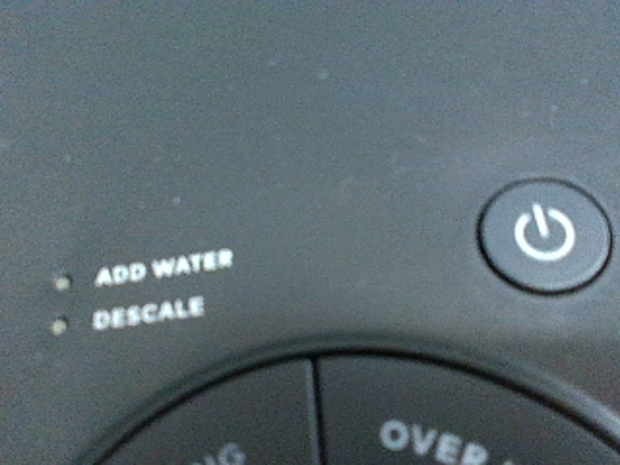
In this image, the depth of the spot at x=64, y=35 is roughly 8.0 centimeters.
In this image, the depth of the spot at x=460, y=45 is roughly 6.9 centimeters.
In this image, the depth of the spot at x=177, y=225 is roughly 6.5 centimeters.
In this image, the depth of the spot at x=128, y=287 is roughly 6.3 centimeters.
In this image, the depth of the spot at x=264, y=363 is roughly 5.7 centimeters.
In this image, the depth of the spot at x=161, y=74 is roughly 7.4 centimeters.
